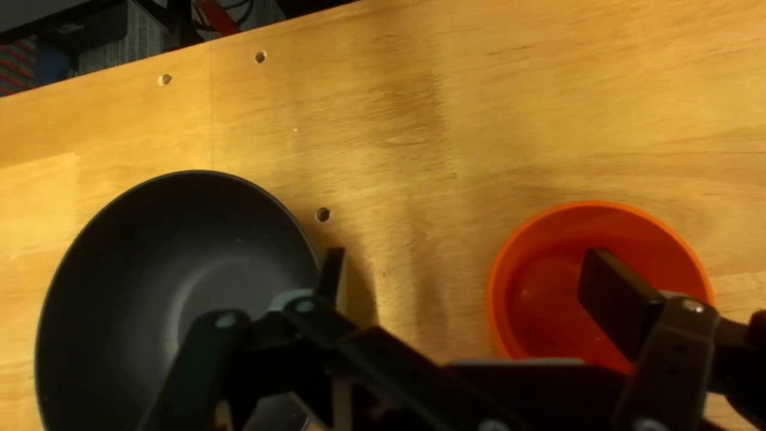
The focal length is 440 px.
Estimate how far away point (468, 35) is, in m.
0.296
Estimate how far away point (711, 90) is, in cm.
25.4
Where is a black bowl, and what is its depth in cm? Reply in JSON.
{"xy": [192, 249], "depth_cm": 29.5}
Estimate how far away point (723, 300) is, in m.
0.232
